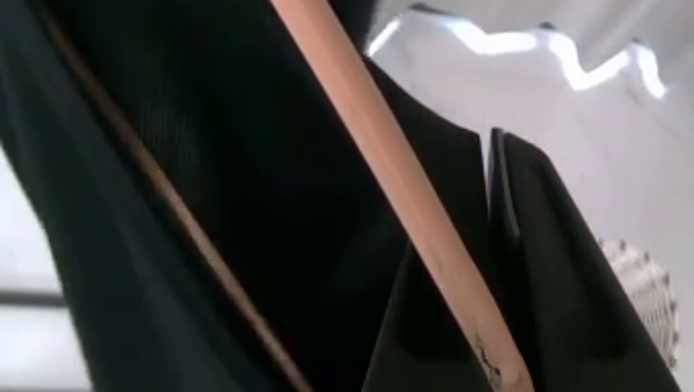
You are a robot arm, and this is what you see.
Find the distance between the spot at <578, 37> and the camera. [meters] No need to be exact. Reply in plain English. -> The depth is 1.3 metres.
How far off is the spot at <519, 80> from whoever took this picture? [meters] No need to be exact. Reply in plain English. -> Around 1.3 metres.
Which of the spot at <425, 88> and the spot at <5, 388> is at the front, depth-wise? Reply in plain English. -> Closer: the spot at <5, 388>
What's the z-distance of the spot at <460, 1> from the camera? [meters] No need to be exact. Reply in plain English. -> The spot at <460, 1> sits about 1.2 metres away.
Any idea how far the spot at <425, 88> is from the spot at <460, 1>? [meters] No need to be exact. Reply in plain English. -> 0.2 metres or so.
